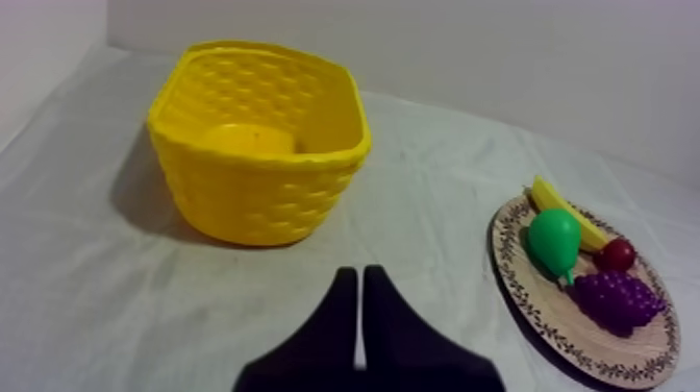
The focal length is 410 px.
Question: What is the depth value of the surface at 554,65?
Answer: around 67.9 centimetres

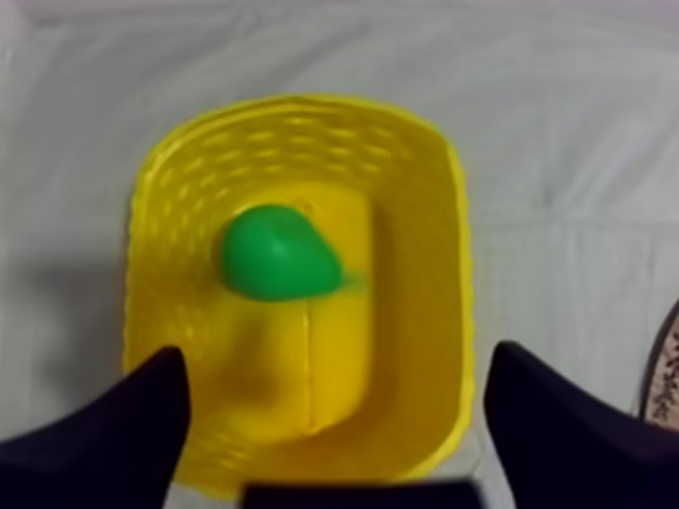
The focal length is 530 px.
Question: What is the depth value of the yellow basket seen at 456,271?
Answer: around 28.8 centimetres

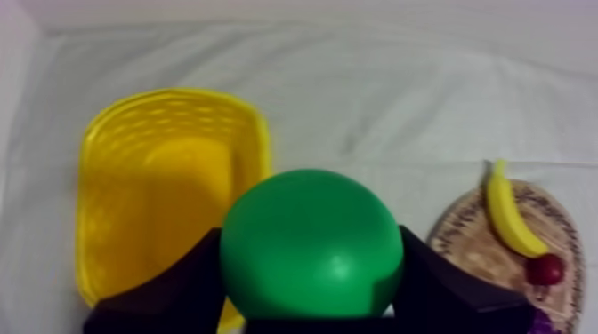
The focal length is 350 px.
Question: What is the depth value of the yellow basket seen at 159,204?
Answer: around 39.9 centimetres

